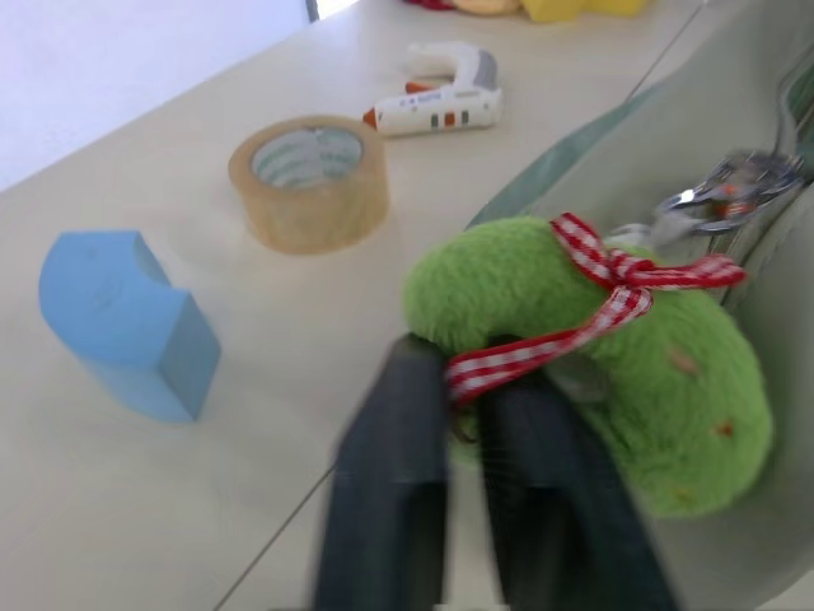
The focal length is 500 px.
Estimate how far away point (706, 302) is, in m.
0.080
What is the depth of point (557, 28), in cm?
53.8
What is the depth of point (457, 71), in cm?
43.5
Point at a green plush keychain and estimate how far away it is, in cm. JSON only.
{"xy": [682, 420], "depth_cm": 7.8}
